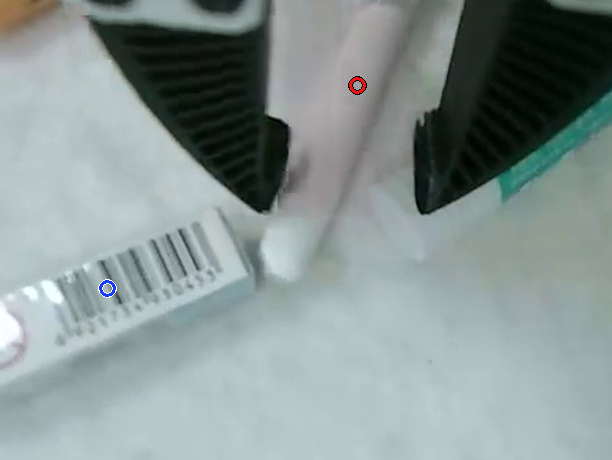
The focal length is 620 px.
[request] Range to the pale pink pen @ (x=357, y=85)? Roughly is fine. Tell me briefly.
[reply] Close to 15 cm.
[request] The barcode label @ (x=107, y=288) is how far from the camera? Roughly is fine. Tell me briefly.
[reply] 13 cm.
